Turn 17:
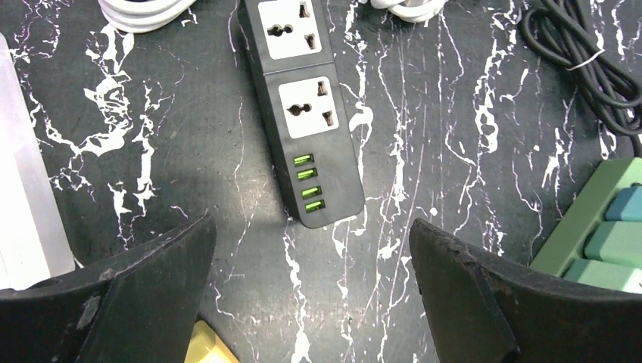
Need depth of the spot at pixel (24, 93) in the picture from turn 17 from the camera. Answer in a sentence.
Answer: The spot at pixel (24, 93) in the picture from turn 17 sits about 197 mm away.
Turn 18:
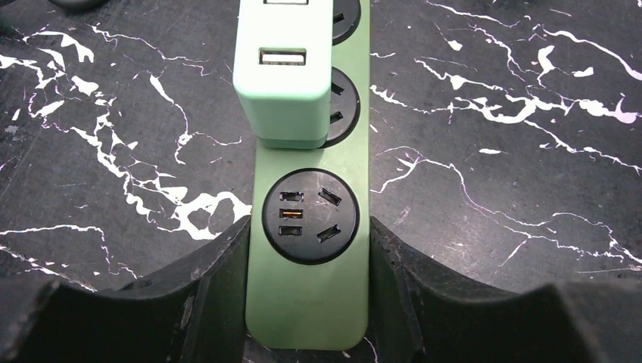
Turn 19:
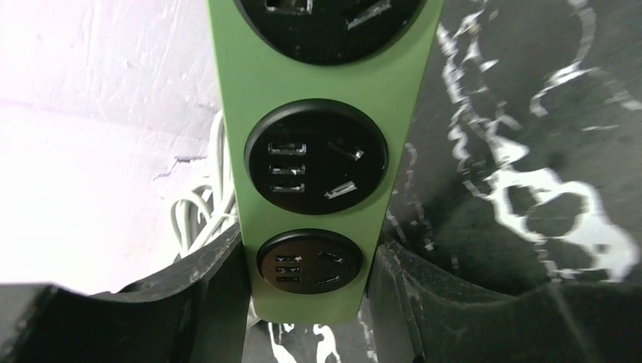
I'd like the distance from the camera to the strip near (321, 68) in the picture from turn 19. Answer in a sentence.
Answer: It's roughly 71 mm from the lens.
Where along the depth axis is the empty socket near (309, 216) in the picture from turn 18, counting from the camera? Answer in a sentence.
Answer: The camera is 120 mm from the empty socket near (309, 216) in the picture from turn 18.
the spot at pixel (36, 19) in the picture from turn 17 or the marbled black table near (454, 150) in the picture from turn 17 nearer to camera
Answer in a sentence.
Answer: It looks like the spot at pixel (36, 19) in the picture from turn 17 is nearer.
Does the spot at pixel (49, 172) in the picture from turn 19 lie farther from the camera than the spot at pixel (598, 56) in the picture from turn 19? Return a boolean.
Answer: true
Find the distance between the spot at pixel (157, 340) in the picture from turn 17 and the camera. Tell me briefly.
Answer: Somewhere near 98 mm.
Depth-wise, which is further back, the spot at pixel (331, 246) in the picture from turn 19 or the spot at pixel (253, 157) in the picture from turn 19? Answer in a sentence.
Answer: It would be the spot at pixel (331, 246) in the picture from turn 19.
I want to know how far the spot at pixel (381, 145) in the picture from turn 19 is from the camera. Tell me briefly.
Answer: Roughly 81 mm from the viewpoint.
